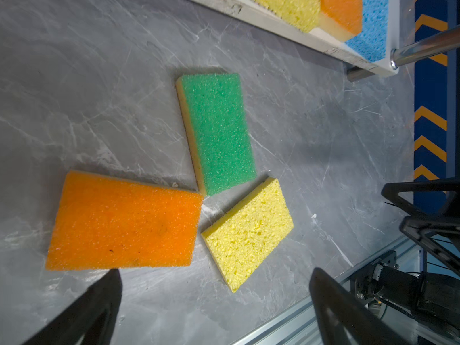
Give me the longest visible dimension of the yellow sponge at (243, 236).
Answer: About 12.0 cm.
The blue sponge at (368, 43) is how far from the camera?
Answer: About 24.0 cm.
What's the straight distance from the orange sponge at (124, 223) over to the blue sponge at (368, 43)?
Answer: About 33.4 cm.
Depth estimate for the orange sponge at (124, 223), please.
Answer: About 16.3 cm.
